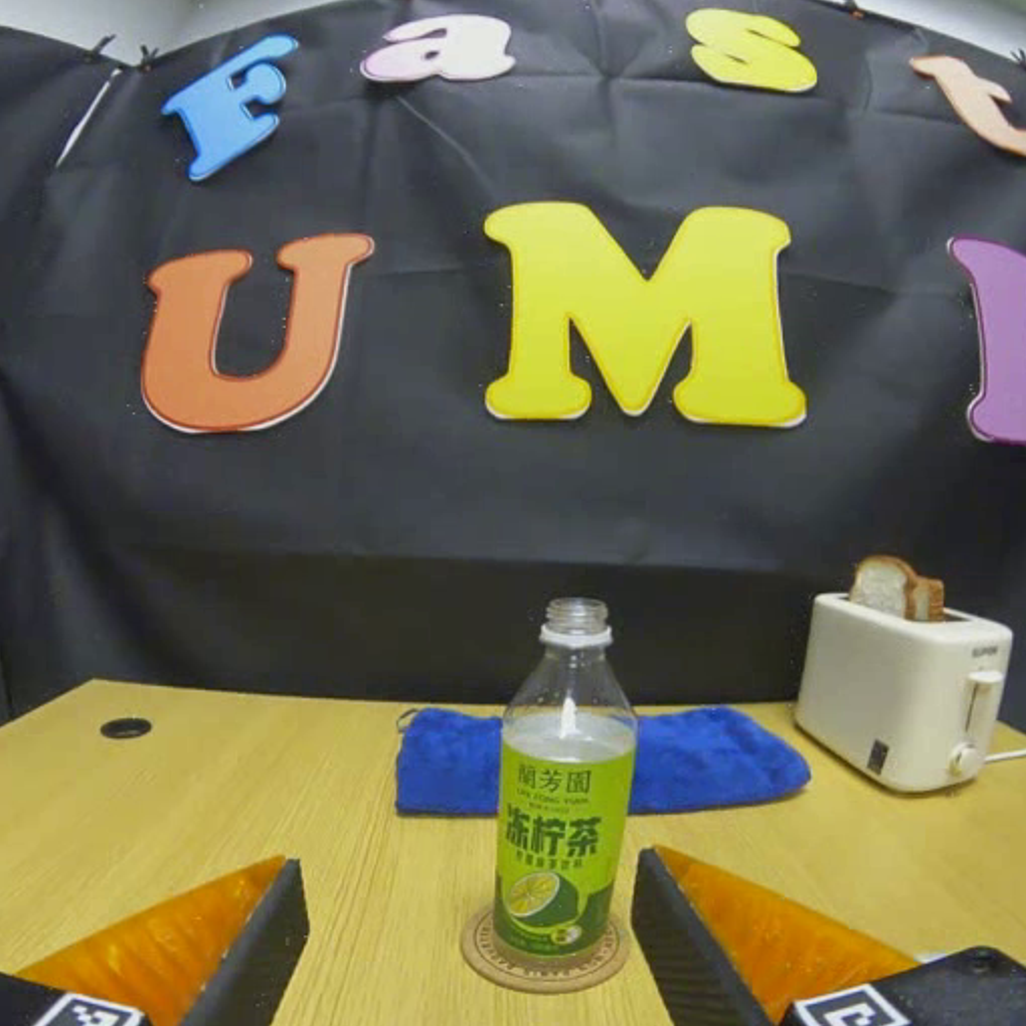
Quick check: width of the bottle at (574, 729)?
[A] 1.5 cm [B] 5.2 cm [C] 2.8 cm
B
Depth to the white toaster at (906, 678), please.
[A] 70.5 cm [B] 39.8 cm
B
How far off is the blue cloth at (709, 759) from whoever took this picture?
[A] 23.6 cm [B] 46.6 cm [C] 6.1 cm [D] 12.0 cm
B
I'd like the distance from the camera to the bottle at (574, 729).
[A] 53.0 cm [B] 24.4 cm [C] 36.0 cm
B
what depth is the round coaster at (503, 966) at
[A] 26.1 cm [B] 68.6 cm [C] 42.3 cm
A
